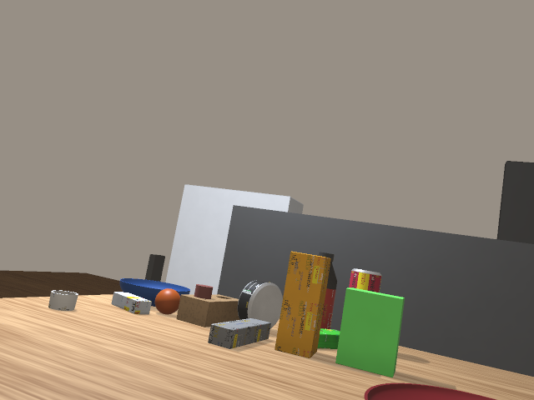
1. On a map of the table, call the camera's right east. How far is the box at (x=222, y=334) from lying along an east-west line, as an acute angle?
66 degrees
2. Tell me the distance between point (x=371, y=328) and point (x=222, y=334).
204 millimetres
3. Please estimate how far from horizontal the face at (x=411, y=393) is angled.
33 degrees
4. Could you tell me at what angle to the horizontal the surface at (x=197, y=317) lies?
90 degrees
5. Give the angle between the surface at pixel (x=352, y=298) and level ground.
90 degrees
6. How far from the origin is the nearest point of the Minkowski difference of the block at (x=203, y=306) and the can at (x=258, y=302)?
18 millimetres
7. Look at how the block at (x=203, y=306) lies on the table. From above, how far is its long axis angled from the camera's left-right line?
63 degrees
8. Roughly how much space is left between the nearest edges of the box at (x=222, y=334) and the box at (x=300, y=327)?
30 millimetres
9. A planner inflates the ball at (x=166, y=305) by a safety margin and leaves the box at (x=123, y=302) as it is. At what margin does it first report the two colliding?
14 millimetres
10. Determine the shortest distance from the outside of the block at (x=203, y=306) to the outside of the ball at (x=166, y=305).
14 millimetres
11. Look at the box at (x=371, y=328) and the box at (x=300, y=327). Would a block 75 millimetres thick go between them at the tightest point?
Nope
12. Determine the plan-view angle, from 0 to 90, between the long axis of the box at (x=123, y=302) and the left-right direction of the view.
43 degrees
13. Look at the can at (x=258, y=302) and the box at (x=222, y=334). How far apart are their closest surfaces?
14 millimetres
